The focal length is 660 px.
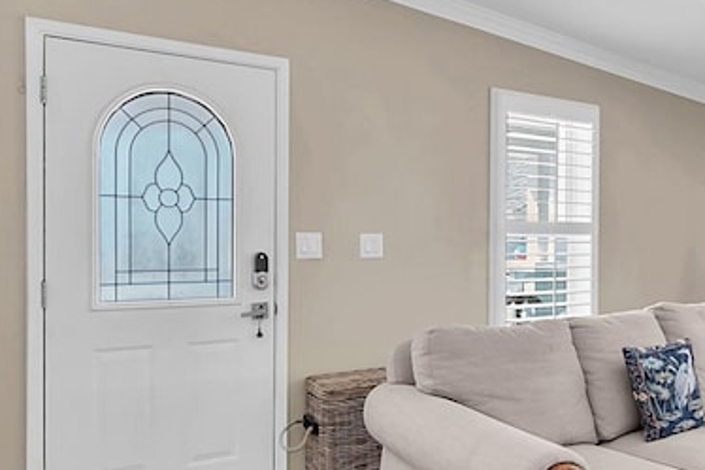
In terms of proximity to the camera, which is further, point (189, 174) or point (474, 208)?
point (474, 208)

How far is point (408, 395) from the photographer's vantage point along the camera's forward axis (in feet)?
7.82

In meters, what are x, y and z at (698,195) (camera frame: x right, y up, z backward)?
(2.50, 0.29, -4.58)

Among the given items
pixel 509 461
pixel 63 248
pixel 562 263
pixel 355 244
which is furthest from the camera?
pixel 562 263

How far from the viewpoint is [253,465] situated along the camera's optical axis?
3.14 meters

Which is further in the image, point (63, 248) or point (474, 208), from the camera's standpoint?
point (474, 208)

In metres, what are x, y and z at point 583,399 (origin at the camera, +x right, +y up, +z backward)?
(0.92, -0.65, -2.55)

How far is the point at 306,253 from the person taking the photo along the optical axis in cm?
326

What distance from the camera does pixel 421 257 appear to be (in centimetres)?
359

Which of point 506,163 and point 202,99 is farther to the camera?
point 506,163

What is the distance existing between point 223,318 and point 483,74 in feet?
6.59

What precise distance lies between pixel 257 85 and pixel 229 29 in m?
0.28

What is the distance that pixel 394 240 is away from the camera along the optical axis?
351cm

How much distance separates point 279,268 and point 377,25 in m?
1.38

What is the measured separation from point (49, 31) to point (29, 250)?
88 centimetres

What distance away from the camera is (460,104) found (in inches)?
147

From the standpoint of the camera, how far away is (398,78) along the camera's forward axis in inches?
139

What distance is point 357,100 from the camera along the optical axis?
342 centimetres

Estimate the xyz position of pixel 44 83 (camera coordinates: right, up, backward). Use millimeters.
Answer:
(-1228, 603, -2794)

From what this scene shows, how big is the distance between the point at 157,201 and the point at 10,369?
2.89ft

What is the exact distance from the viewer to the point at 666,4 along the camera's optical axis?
3.40m

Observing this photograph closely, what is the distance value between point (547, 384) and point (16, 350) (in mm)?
2105

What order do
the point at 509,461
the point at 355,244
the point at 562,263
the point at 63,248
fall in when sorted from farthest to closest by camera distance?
1. the point at 562,263
2. the point at 355,244
3. the point at 63,248
4. the point at 509,461
